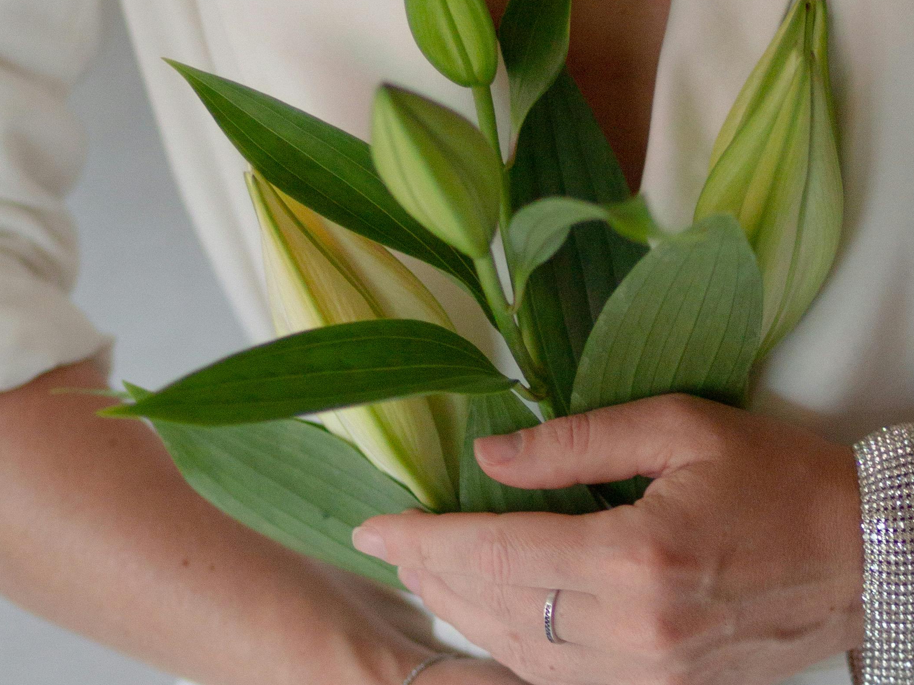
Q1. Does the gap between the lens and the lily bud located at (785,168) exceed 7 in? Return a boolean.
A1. True

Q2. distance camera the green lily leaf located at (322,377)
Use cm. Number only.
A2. 37.9

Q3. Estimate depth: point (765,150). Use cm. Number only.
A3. 41.6

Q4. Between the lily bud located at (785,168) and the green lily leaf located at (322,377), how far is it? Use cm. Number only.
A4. 11.4

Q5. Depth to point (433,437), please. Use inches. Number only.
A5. 17.5

